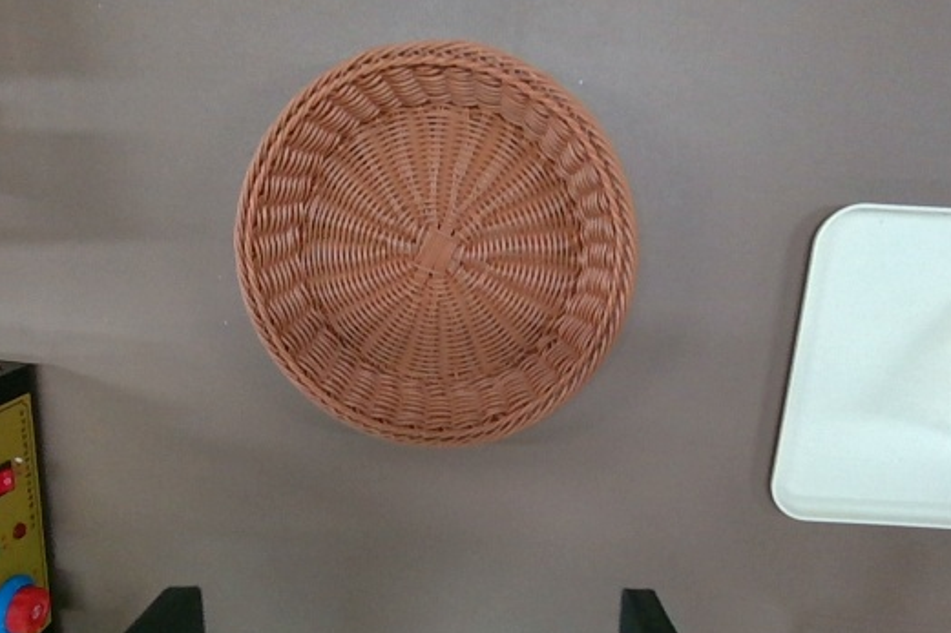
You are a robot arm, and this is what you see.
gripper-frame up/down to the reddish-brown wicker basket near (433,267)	up by 6.8 cm
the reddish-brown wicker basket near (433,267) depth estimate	56.0 cm
